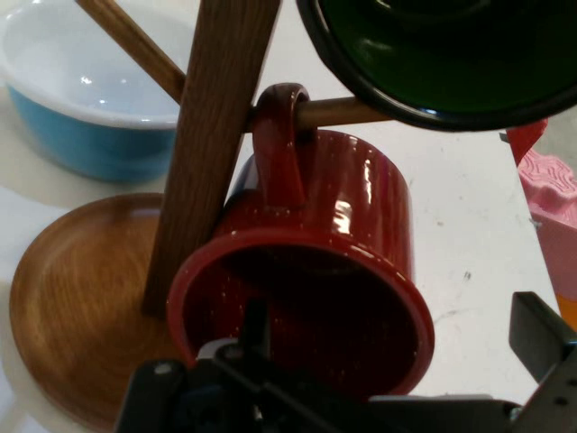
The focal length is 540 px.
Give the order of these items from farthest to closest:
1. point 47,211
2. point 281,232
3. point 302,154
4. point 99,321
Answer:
1. point 47,211
2. point 99,321
3. point 302,154
4. point 281,232

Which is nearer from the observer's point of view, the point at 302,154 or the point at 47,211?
the point at 302,154

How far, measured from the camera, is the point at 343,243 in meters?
0.184

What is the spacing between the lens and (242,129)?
199 mm

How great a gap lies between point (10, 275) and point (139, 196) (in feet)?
0.265

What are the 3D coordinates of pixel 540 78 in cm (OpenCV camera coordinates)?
(6.6, -3.7, 14.6)

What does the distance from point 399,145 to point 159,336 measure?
304mm

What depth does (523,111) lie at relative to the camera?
0.142 meters

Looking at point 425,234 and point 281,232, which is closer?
point 281,232

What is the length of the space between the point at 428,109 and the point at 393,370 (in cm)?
11.8

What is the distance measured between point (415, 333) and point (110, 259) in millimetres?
170

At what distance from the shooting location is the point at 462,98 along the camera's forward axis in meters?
0.149

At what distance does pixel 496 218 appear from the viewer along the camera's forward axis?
0.452 metres

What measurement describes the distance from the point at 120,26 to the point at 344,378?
6.56 inches

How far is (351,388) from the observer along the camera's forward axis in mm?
232

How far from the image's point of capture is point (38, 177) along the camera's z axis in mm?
349

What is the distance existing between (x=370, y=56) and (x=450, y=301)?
0.849 feet

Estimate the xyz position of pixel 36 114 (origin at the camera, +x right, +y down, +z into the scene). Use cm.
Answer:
(-14.8, -6.0, 32.2)

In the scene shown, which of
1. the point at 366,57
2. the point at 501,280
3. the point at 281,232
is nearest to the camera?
the point at 366,57

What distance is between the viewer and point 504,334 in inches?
14.29

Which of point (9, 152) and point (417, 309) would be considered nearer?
point (417, 309)

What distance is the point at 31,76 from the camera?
0.354 m

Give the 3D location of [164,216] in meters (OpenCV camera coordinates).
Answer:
(-0.052, 0.000, 0.229)
